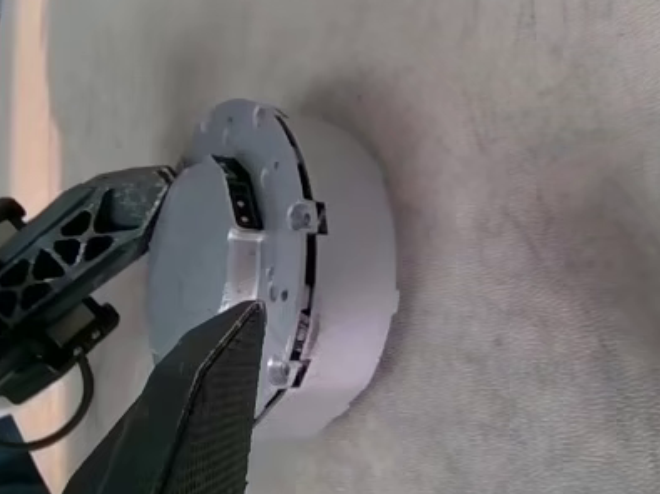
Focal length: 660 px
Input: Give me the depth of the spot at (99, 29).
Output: 0.378 meters.
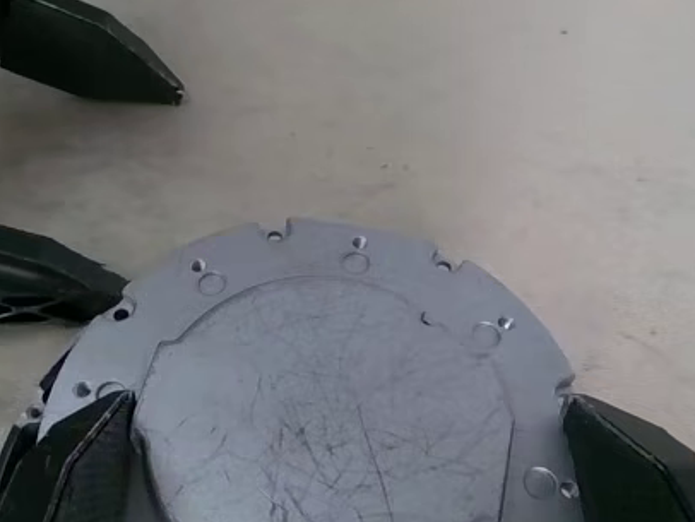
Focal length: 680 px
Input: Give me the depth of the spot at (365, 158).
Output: 0.195 meters.
